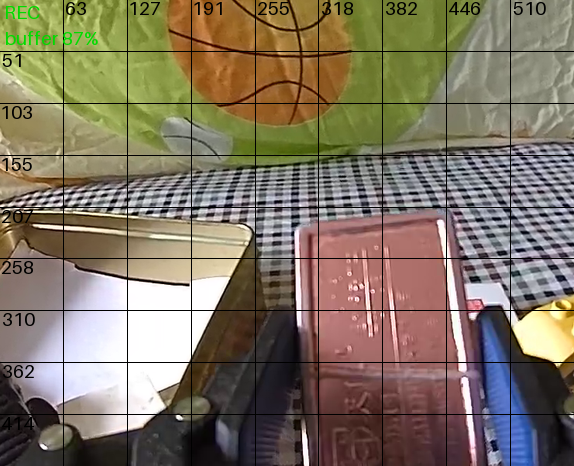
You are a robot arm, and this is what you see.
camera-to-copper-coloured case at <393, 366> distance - 4 in
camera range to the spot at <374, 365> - 4 in
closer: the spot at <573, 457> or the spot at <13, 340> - The spot at <573, 457>
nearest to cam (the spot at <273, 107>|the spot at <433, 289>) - The spot at <433, 289>
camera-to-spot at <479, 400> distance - 4 in
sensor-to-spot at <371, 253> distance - 5 in
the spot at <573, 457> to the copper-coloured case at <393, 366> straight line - 2 in
